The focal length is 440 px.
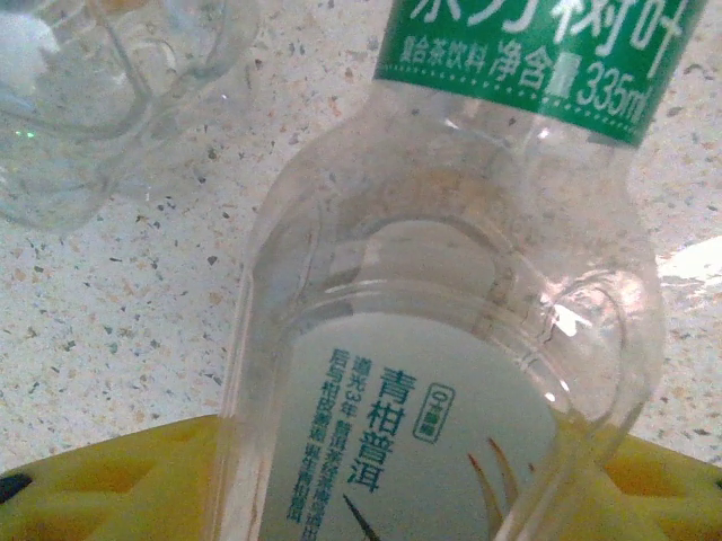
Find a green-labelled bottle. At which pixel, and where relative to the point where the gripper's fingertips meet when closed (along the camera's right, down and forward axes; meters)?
(451, 339), offset (0.011, -0.025, -0.033)

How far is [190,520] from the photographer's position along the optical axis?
55 millimetres

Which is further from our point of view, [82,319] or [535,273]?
[82,319]

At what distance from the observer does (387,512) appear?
64 mm

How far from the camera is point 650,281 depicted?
0.107 meters

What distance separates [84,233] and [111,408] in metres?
0.059

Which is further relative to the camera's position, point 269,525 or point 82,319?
point 82,319

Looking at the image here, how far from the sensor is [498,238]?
0.103 m

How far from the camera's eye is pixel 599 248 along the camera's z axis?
0.344 ft

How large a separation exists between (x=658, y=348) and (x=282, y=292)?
98 mm

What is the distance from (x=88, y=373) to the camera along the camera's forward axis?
142 millimetres

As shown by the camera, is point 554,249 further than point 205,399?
No

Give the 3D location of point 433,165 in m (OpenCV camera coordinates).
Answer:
(0.017, -0.025, 0.105)

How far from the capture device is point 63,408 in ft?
0.484

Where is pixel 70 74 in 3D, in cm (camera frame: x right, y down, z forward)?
(-7.5, -5.1, 11.3)

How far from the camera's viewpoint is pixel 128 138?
4.55 inches

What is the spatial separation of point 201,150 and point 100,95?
1.18 inches

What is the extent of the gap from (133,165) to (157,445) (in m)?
0.079
